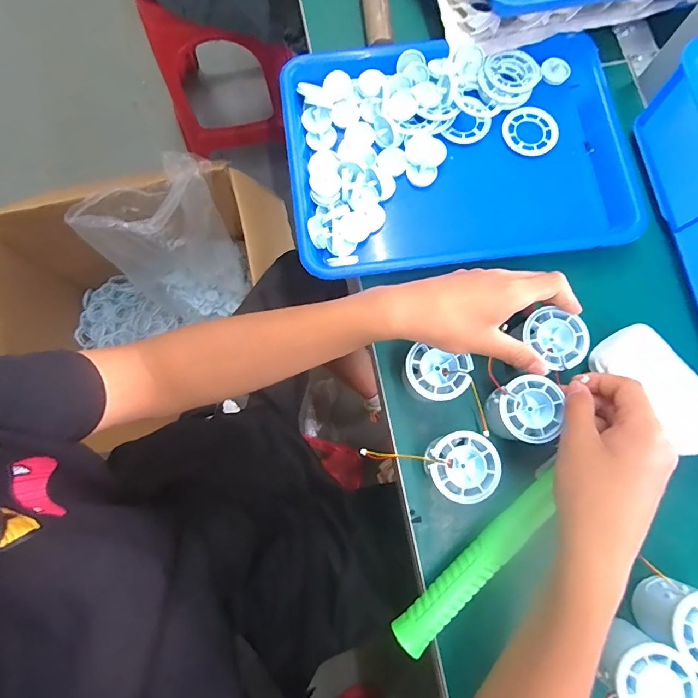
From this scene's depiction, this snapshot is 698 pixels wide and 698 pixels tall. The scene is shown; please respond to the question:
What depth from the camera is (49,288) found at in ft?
3.41

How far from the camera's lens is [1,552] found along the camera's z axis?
22.1 cm

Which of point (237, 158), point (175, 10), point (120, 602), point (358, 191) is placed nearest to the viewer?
point (120, 602)

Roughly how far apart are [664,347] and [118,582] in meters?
0.46

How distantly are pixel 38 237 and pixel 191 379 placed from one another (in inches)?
31.27

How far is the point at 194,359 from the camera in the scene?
1.153ft

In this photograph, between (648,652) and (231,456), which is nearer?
(648,652)

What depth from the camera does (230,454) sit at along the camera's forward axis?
0.52 meters

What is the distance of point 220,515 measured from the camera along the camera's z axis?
48.0 cm

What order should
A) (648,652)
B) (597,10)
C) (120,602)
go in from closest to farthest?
(120,602) → (648,652) → (597,10)

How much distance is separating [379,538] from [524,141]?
0.49 m

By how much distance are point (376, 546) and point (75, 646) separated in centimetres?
36.4

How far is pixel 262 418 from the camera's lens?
1.867 feet

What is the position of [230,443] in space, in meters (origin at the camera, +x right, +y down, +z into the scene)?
(-0.146, 0.117, 0.528)

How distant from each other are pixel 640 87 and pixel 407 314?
422 mm

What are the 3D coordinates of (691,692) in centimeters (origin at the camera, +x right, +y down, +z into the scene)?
(24.4, 24.4, 30.5)

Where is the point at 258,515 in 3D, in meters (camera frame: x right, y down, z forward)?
(-0.107, 0.197, 0.507)

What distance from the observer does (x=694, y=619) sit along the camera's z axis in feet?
1.04

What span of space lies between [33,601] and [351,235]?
35.9cm

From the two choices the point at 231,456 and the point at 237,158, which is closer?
the point at 231,456

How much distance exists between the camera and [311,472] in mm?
572

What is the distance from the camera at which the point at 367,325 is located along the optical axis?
334 millimetres
